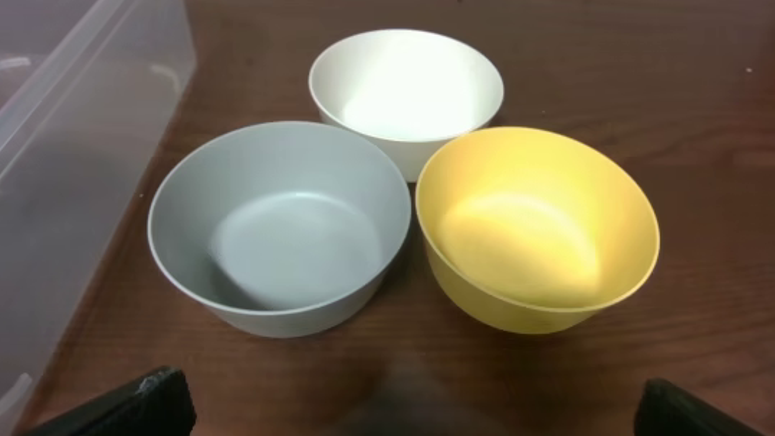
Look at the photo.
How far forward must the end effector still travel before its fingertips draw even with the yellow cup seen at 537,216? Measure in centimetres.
19.6
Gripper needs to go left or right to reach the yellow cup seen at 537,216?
right
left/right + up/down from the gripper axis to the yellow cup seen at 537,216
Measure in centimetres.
right 7.8 and down 3.4
